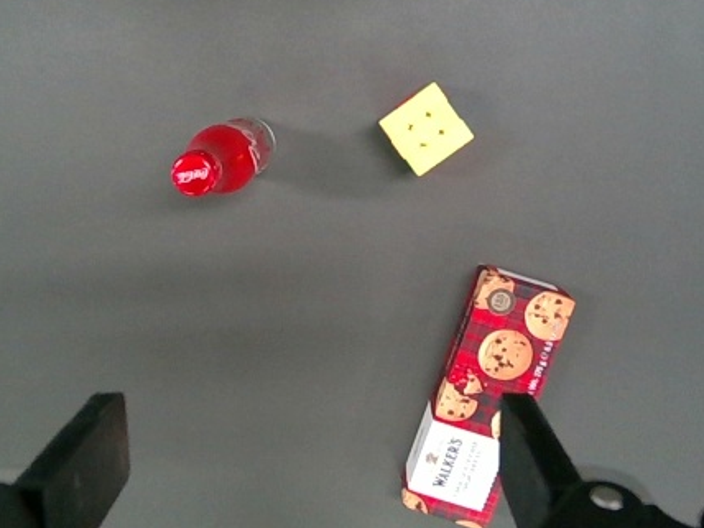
> Of the two upright gridlines in a rule-of-thirds overlay, which one, right or left, is closer to the red cap seen at x=194, y=173?
(A) right (B) left
(B)
> Moving the center of a region of interest from the cube seen at x=425, y=129 over to the red cap seen at x=194, y=173, is the horizontal move to the left or right?
(A) left (B) right
(A)
> If the image is turned a quarter turn clockwise, does the small slim red coke bottle seen at x=231, y=152 end up higher or lower than the cube seen at x=425, y=129?
(A) lower (B) higher
(B)
> Want the small slim red coke bottle seen at x=231, y=152 farther from the image centre? Push it from which side, left or right?
(A) right (B) left
(A)
